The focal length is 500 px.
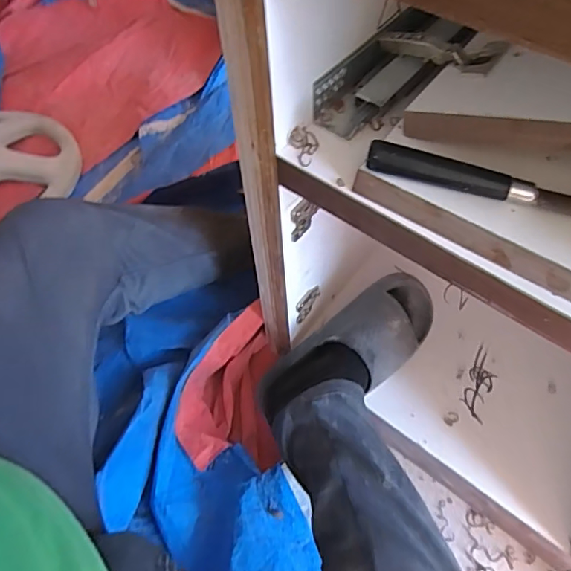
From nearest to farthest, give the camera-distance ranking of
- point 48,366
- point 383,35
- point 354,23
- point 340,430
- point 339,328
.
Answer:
point 354,23 → point 383,35 → point 48,366 → point 340,430 → point 339,328

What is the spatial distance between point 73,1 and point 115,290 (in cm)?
116.6

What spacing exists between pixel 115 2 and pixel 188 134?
610mm

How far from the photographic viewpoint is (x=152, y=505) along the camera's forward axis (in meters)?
0.71

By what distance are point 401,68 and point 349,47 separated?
0.06 meters

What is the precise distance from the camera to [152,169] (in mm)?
1067

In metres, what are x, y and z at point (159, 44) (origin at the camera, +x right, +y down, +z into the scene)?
(-0.338, -0.650, 1.284)

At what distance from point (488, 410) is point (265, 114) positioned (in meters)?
0.55

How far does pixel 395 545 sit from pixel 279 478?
0.837 ft

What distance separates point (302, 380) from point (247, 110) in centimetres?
38.4

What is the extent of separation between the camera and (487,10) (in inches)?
8.37

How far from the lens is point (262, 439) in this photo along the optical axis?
782 mm

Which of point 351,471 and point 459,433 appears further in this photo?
point 459,433

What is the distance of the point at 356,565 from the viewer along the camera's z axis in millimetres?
488

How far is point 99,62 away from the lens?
4.200ft

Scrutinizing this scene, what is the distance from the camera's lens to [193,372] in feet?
2.49

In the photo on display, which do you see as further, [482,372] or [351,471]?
[482,372]

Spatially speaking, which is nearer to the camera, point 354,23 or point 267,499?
point 354,23

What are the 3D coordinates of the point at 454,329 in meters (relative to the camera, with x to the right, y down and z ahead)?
(0.268, 0.064, 0.789)

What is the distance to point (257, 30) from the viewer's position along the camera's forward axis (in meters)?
0.33

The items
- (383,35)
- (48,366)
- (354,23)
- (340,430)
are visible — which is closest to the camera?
(354,23)

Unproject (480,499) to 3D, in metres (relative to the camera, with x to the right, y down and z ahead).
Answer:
(0.262, 0.273, 0.706)

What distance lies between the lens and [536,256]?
1.115 ft
